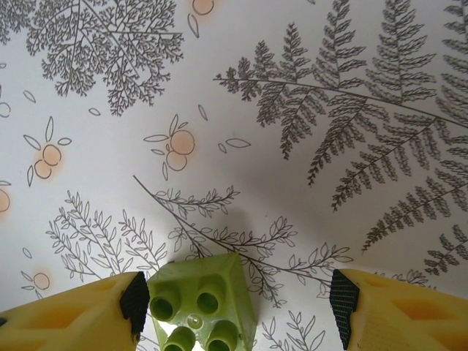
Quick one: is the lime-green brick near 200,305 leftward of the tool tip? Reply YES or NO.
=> YES
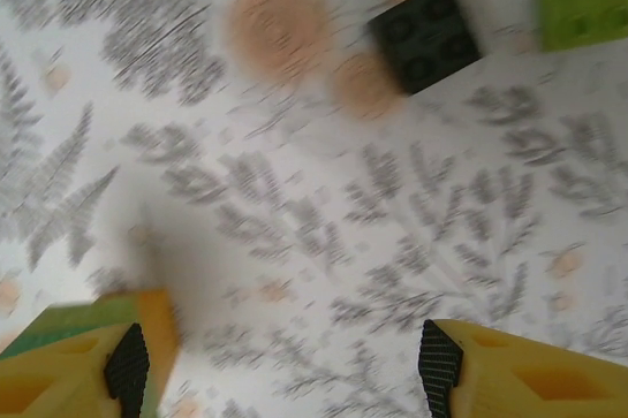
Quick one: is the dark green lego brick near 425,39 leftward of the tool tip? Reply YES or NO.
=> NO
